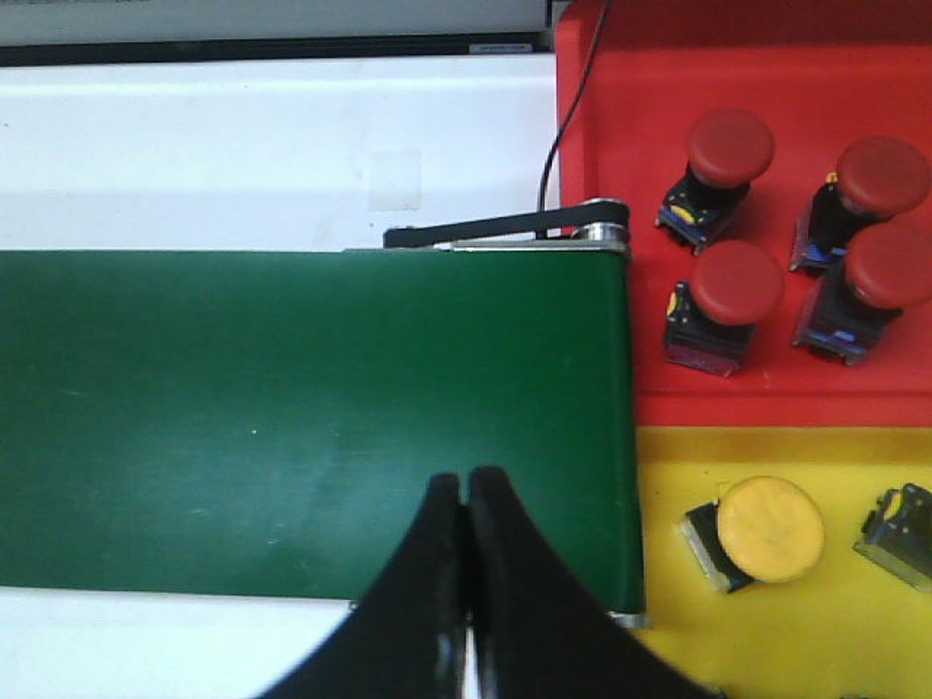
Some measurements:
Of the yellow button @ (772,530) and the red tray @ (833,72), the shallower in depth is the yellow button.
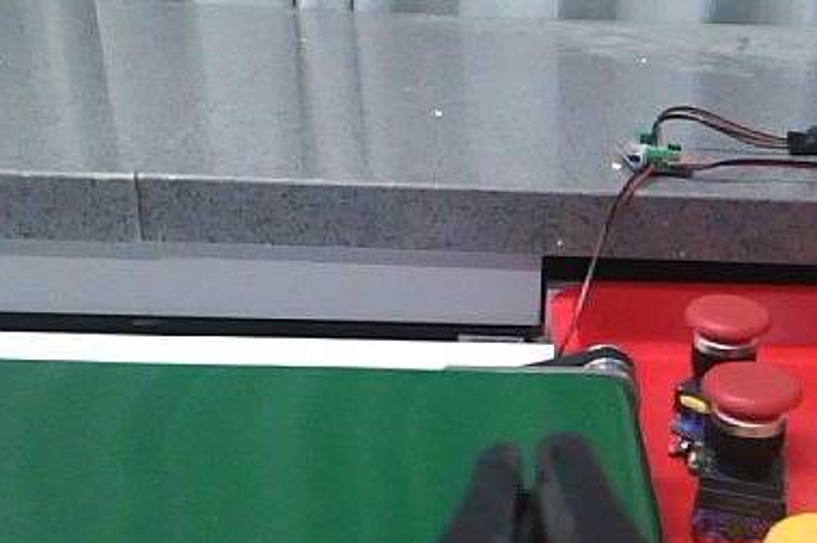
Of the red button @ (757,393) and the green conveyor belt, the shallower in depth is the green conveyor belt.
